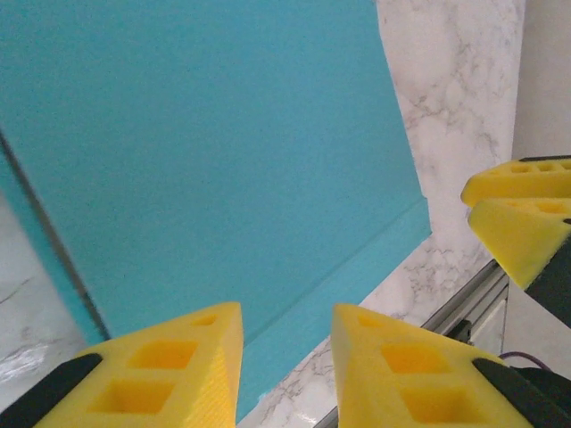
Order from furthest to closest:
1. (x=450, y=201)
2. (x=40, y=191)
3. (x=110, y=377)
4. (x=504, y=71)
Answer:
1. (x=504, y=71)
2. (x=450, y=201)
3. (x=40, y=191)
4. (x=110, y=377)

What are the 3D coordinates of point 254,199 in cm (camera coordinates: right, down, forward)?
(-1.3, -0.6, 15.2)

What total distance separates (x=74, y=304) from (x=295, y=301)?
0.094 metres

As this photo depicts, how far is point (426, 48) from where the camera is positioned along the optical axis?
30.8 cm

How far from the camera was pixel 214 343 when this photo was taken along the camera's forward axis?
0.070 meters

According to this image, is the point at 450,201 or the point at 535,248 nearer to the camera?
the point at 535,248

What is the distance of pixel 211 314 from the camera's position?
8.3cm

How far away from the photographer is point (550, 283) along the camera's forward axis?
144 millimetres

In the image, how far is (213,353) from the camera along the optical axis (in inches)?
2.64

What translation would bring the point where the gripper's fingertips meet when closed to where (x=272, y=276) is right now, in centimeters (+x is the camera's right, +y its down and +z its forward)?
(-0.6, -0.1, 6.3)

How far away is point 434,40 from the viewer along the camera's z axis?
31.5cm

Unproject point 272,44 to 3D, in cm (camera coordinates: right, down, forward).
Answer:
(-0.5, -7.8, 16.1)

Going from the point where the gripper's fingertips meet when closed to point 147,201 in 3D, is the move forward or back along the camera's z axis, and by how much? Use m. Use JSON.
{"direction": "forward", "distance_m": 0.028}

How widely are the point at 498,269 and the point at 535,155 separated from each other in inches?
7.60

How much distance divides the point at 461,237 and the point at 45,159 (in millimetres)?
440

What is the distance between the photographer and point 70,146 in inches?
4.28

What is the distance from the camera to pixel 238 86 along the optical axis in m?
0.148

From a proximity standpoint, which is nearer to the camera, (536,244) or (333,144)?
(536,244)

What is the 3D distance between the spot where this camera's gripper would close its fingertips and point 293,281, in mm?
72

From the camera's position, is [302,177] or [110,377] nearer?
[110,377]

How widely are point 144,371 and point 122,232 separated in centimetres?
7.0

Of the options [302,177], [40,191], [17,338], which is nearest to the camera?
[40,191]

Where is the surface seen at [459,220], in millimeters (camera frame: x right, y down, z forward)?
(209, 10, 415)

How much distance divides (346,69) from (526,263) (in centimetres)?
13.3

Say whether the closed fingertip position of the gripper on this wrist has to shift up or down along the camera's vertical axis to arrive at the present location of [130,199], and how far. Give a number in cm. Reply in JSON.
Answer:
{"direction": "up", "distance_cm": 3.4}

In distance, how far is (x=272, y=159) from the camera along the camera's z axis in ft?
0.523

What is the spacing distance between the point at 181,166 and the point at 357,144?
0.375 feet
